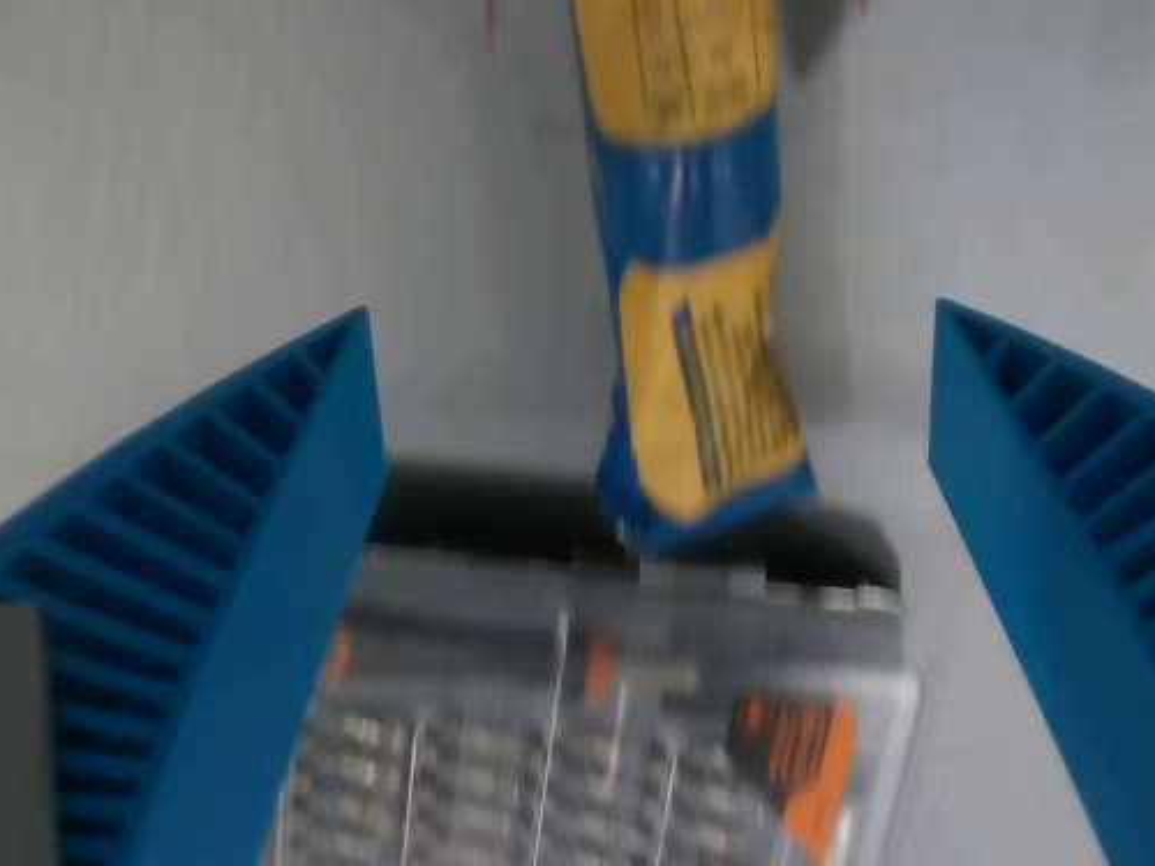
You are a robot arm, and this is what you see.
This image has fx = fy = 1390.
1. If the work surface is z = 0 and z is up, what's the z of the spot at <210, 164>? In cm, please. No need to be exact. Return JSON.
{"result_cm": 0}
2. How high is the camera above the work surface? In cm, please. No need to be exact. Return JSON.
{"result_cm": 24}
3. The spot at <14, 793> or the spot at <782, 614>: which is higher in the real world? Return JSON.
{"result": "spot at <14, 793>"}
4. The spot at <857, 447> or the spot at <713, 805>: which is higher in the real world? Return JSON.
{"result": "spot at <713, 805>"}
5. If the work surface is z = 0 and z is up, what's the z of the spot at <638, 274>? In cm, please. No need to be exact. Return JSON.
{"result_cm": 3}
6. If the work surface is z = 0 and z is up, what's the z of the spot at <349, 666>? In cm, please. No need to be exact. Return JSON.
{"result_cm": 2}
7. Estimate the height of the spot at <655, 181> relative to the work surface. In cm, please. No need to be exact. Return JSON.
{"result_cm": 3}
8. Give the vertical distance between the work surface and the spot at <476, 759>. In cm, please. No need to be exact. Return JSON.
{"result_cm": 2}
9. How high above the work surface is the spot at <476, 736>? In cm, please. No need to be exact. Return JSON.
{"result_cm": 2}
